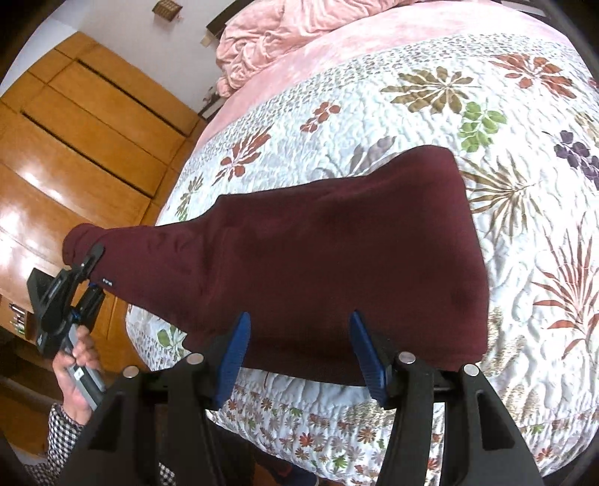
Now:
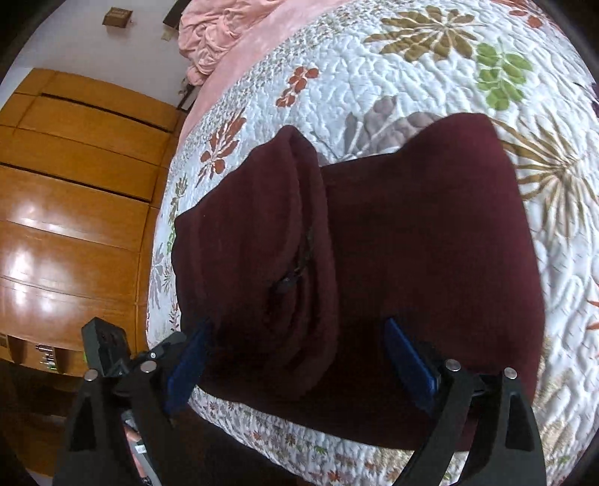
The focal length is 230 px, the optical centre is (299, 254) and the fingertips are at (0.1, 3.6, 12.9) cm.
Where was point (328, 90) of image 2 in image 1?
[345, 125]
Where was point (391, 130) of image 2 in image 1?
[386, 160]
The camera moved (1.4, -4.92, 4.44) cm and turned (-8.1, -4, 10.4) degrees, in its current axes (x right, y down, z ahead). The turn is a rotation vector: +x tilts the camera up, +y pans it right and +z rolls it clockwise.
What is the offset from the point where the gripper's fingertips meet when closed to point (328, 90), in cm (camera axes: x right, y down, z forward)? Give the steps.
Same point in image 1: (345, 125)
Lens distortion: too large to triangulate
Depth ≈ 20.3 cm
Right of the camera ≈ 3.2 cm
Down from the camera ≈ -18.0 cm
From the fingertips = (right, down, depth) - fingertips = (3.2, -18.0, 20.3) - (0.1, 3.6, 12.9) = (3.1, -21.6, 7.4) cm
Would closing now pinch that exact spot? no
